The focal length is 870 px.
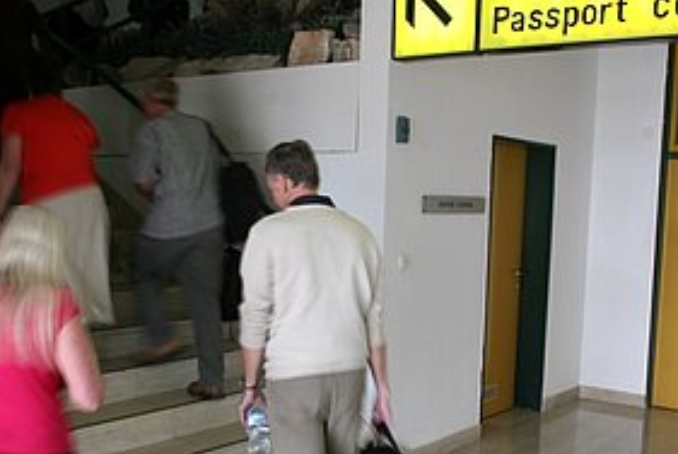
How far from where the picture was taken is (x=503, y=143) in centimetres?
615

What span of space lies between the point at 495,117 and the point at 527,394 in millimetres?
2187

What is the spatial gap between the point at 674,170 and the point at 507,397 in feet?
7.11

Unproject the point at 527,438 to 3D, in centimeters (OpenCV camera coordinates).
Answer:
(127, 142, 573)

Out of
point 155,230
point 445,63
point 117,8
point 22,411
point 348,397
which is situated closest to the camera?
point 22,411

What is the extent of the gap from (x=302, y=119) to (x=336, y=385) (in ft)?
8.63

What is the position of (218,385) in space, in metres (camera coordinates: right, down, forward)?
(-0.60, 0.79, 4.36)

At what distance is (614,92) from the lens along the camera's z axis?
22.7 feet

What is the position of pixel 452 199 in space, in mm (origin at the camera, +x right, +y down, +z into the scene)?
(689, -162, 5273)

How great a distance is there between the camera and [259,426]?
2805 millimetres

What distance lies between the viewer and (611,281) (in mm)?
6929

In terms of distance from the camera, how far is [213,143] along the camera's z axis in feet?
14.5

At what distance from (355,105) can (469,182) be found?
1008mm

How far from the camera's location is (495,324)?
6.27 metres

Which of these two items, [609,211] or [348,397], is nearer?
[348,397]

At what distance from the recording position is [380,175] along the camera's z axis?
476 cm

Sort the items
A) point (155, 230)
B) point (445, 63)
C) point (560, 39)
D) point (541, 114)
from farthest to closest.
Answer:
point (541, 114), point (445, 63), point (155, 230), point (560, 39)

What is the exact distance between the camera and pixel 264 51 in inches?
212

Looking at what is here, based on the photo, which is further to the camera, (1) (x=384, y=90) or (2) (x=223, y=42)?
(2) (x=223, y=42)

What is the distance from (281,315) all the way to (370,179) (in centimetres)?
217

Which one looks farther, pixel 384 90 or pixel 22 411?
pixel 384 90

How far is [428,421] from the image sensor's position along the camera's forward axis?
5.21m

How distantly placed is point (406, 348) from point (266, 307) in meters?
2.37
